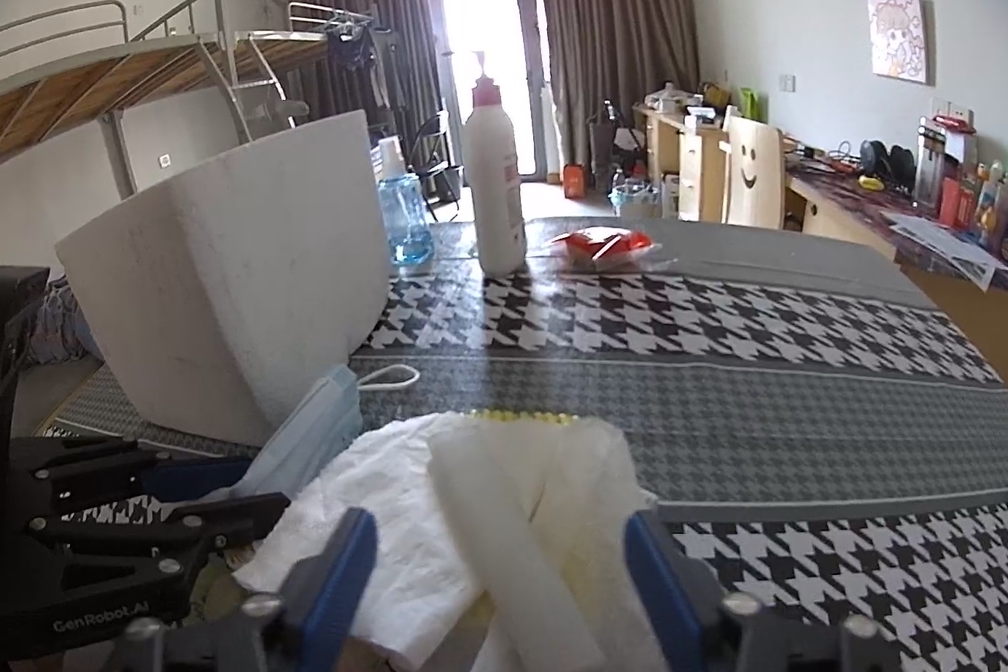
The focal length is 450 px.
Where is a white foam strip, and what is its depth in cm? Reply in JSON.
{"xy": [514, 575], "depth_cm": 12.4}
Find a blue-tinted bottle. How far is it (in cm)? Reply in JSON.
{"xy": [403, 209], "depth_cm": 39.0}
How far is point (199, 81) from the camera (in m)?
1.784
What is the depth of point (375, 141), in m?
2.995
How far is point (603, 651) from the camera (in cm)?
10.4
